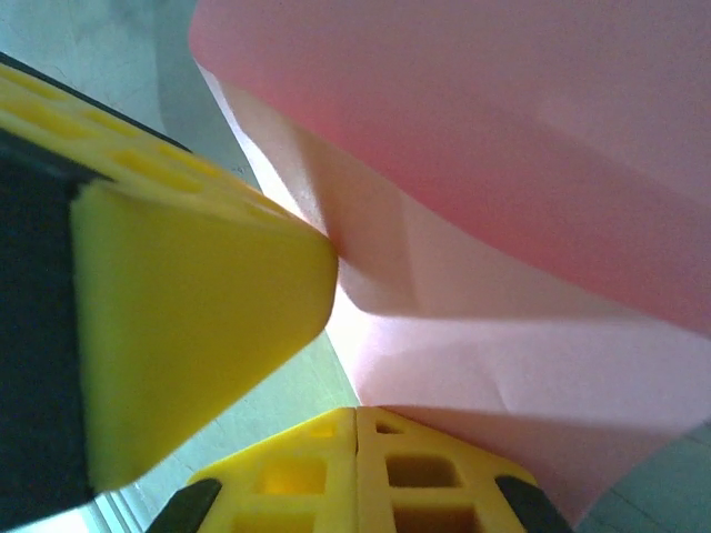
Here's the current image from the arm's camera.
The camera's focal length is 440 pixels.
Q1. point (219, 293) further from lens than point (137, 129)
A1. no

Q2. Identify whichever of point (547, 244) and point (338, 179) lies farther from the camera.
A2. point (338, 179)

Q3. please estimate depth for point (366, 118)
Round it.
A3. around 8 centimetres

Q4. What's the z-distance of point (371, 50) from the camera? Round it.
A4. around 8 centimetres

